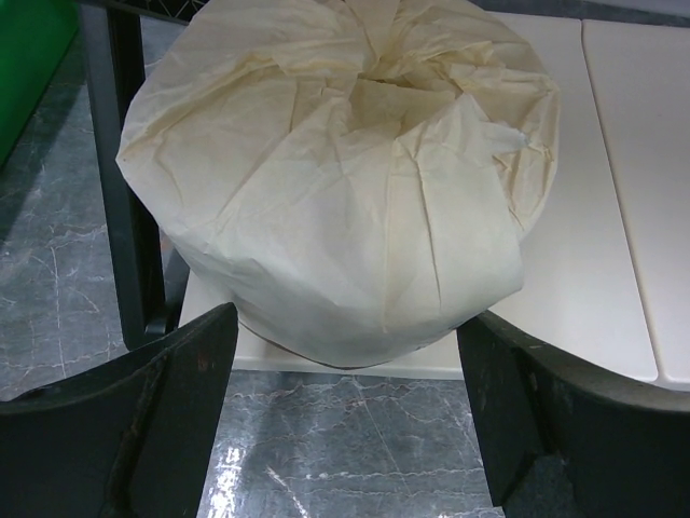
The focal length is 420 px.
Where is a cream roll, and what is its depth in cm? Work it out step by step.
Position in the image: (345, 173)
Opposite edges: (128, 183), (551, 183)
Apparent size = 551 - 128 = 423 px
Real size: about 10.4 cm
Depth = focal length * real size / apparent size = 420 * 10.4 / 423 = 10.3 cm
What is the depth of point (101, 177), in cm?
17.0
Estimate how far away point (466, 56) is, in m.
0.12
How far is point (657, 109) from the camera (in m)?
0.26
